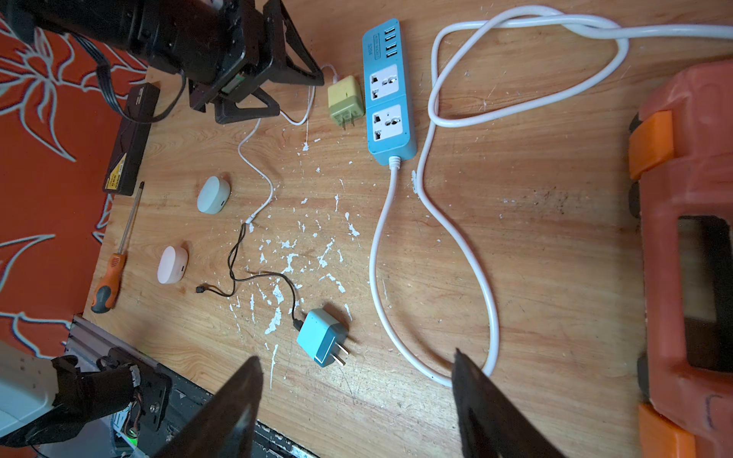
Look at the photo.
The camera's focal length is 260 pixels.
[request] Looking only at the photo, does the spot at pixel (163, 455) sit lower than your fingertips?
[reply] Yes.
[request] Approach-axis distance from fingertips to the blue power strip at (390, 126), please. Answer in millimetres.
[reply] 236 millimetres.
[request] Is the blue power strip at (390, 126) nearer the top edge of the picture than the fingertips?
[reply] Yes.
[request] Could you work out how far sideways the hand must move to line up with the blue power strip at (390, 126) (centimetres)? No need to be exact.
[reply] Right 3 centimetres.
